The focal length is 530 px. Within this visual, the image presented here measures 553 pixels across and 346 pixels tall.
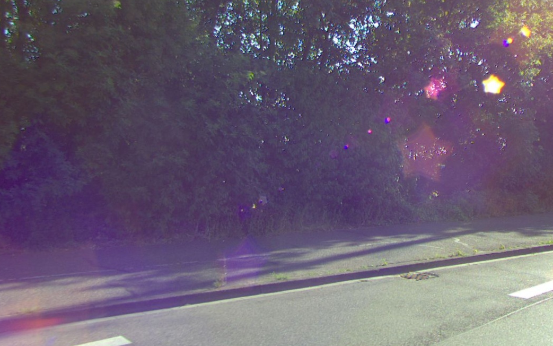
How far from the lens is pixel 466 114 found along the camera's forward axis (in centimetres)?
1785

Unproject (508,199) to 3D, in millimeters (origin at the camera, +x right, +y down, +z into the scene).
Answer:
(7489, 813, 16743)

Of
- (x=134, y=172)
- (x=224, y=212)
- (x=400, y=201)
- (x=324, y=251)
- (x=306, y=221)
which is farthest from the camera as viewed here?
(x=400, y=201)

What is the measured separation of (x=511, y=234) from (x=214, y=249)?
6.50 m

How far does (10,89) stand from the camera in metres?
8.53

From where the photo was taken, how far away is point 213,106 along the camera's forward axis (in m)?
9.71

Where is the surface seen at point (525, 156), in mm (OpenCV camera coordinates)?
(8339, -531, 17304)

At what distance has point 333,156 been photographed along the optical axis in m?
13.0

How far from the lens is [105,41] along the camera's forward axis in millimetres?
9141

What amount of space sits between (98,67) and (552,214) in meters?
13.6

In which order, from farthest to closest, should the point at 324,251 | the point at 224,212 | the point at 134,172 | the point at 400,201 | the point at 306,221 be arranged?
the point at 400,201 > the point at 306,221 > the point at 224,212 > the point at 134,172 > the point at 324,251

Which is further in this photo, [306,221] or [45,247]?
[306,221]

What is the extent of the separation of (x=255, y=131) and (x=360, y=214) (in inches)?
150

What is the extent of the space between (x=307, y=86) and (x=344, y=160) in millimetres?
1882

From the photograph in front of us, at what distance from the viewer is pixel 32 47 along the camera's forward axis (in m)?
9.00

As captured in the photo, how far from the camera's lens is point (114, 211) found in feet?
31.6

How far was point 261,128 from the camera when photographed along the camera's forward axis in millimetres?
10367

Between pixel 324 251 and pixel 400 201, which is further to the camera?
pixel 400 201

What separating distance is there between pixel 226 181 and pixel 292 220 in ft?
7.64

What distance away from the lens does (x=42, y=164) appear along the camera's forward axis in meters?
8.74

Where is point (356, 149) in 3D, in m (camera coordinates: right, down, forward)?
(1.90, -0.53, 12.47)

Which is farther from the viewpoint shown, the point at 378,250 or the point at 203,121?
the point at 203,121

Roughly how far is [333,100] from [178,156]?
14.1ft
